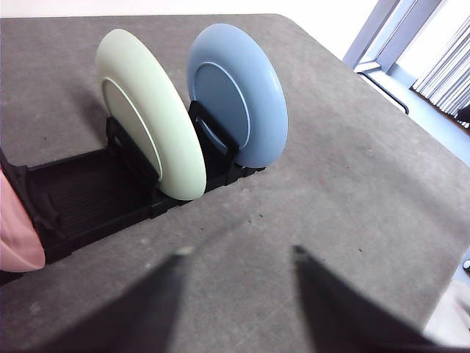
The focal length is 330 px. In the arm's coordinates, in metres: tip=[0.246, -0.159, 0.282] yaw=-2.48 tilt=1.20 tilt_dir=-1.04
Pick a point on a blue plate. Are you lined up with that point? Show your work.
Blue plate: pixel (232, 77)
Going straight down, the gripper lands: below the image
Gap right in the image ≈ 0.013 m
Gap up in the image ≈ 0.287 m
Image right, in the arm's axes = (cos(yaw), sin(yaw)) = (cos(-2.48), sin(-2.48)) = (-0.789, -0.614)
Image up, in the arm's axes = (-sin(yaw), cos(yaw)) = (0.614, -0.789)
Move = gap right × image right + gap up × image up = 0.013 × (-0.789, -0.614) + 0.287 × (0.614, -0.789) = (0.166, -0.234) m
Target = tip + move = (0.246, -0.159) + (0.166, -0.234) = (0.412, -0.393) m
Distance to move = √(0.166² + (-0.234)²) = 0.287 m
Lined up (within 0.02 m)? 0.287 ≥ 0.02, so no
